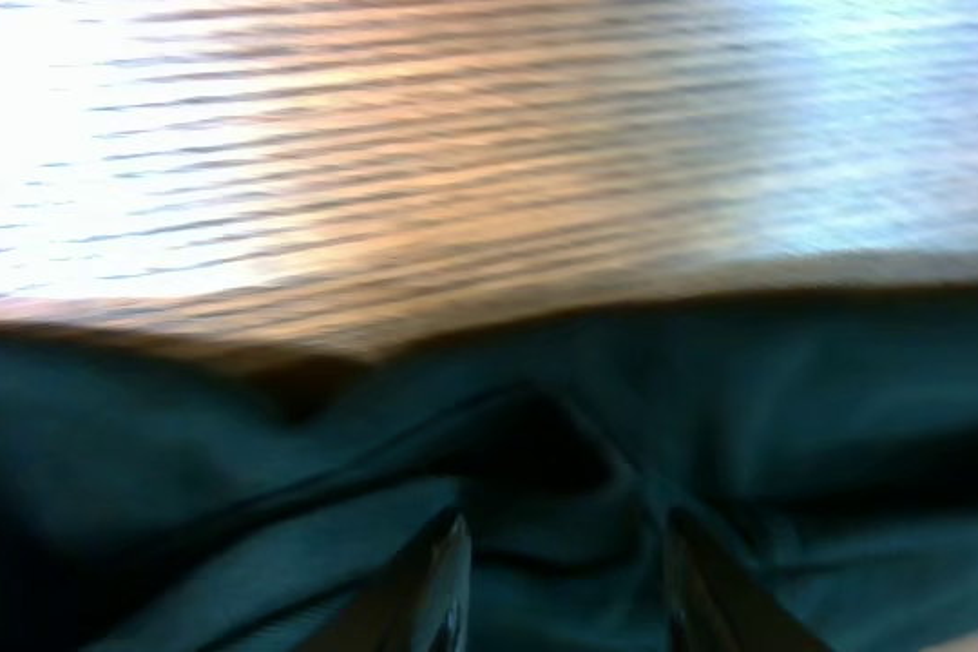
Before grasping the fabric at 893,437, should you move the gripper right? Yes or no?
yes
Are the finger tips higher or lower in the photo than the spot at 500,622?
higher
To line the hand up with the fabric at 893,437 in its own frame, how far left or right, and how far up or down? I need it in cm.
8.8 cm to the right, then 2.4 cm down
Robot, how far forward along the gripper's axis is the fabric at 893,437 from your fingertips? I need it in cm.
5.9 cm
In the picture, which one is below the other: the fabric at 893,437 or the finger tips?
the finger tips
